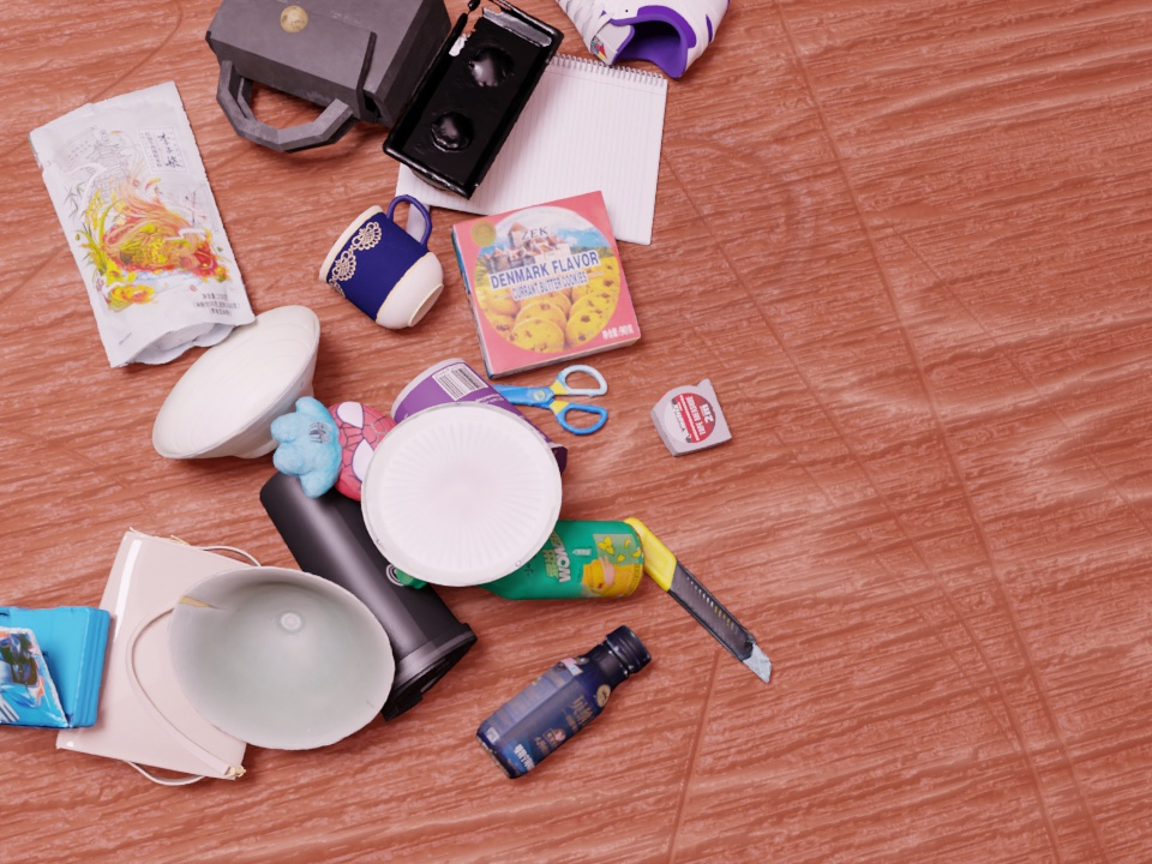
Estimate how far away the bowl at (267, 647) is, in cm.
86.4
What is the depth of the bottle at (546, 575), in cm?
91.4
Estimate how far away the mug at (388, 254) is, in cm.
98.9
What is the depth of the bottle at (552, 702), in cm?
93.2
